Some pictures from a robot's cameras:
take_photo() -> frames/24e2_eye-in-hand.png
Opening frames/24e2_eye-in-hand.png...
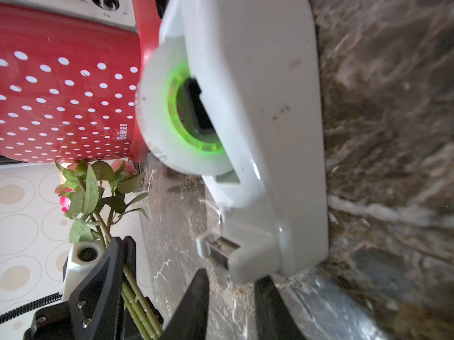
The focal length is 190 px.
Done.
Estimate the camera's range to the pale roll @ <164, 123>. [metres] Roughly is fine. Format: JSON {"value_m": 0.07}
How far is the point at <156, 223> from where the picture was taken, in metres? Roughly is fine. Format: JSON {"value_m": 0.42}
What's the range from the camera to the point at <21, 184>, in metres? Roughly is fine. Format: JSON {"value_m": 0.60}
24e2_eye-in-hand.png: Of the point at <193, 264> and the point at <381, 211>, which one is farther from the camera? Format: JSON {"value": "point at <193, 264>"}
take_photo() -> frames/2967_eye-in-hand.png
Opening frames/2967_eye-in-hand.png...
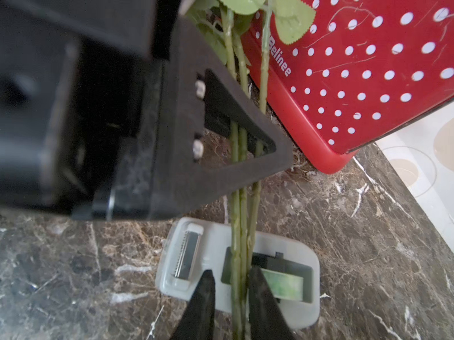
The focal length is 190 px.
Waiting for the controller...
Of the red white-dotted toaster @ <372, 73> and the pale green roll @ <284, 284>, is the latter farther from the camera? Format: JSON {"value": false}
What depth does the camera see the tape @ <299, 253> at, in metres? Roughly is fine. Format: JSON {"value_m": 0.14}
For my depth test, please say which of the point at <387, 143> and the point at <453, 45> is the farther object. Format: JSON {"value": "point at <387, 143>"}
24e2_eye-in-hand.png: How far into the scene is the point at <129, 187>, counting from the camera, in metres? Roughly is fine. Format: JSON {"value_m": 0.29}
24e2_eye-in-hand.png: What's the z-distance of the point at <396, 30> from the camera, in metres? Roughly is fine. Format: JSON {"value_m": 0.06}
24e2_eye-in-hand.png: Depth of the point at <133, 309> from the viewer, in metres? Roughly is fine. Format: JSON {"value_m": 0.16}
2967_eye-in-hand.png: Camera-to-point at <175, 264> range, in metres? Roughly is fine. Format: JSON {"value_m": 0.13}
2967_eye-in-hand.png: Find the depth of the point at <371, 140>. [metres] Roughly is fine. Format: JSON {"value_m": 0.18}
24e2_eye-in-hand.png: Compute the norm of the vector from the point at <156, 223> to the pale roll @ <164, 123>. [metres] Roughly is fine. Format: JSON {"value_m": 0.39}
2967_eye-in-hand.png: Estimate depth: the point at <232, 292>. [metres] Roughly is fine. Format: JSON {"value_m": 0.09}
